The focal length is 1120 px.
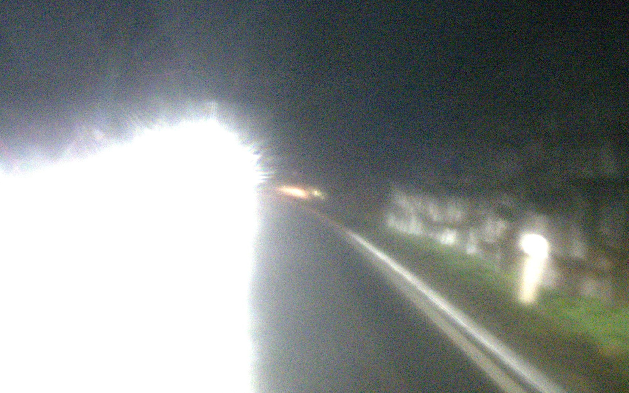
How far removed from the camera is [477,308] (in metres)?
12.2

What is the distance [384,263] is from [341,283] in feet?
10.4

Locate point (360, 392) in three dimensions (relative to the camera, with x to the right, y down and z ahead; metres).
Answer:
(0.34, 1.40, 7.90)

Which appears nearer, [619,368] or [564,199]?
[619,368]

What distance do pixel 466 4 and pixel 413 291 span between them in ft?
115

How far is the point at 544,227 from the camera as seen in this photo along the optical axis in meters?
11.6

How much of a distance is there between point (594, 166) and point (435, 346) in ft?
9.35

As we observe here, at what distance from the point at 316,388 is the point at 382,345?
2.28 metres

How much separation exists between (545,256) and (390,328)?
70.6 inches

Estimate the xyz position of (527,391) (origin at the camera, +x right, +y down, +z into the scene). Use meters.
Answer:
(1.54, 1.42, 8.03)

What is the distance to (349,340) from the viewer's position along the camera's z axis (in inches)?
416

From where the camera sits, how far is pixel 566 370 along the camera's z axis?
326 inches

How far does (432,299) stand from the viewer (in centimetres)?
1374

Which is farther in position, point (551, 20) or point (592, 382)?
point (551, 20)

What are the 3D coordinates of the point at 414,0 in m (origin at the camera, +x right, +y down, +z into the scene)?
(5.66, -10.60, 62.23)

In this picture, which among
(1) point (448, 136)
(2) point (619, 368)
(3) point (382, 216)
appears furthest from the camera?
(3) point (382, 216)

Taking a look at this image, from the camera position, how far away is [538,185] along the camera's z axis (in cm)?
1427

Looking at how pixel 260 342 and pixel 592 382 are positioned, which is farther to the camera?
pixel 260 342

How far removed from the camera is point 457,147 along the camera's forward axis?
21.8m

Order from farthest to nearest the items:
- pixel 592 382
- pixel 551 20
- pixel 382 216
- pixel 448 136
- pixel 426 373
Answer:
pixel 382 216 → pixel 551 20 → pixel 448 136 → pixel 426 373 → pixel 592 382

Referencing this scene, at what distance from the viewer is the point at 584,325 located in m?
9.86

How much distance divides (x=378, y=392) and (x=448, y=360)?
1.43 m

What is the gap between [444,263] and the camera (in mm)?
16766
